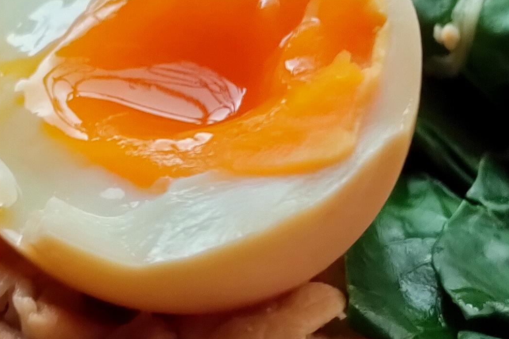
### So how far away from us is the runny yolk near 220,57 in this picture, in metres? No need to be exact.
0.19 m or so.

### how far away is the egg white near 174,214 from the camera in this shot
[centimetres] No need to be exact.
The egg white near 174,214 sits about 18 cm away.

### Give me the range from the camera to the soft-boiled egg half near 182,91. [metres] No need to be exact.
Roughly 0.19 m from the viewpoint.

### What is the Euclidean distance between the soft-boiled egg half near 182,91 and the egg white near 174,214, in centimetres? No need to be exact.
It comes to 2 cm.

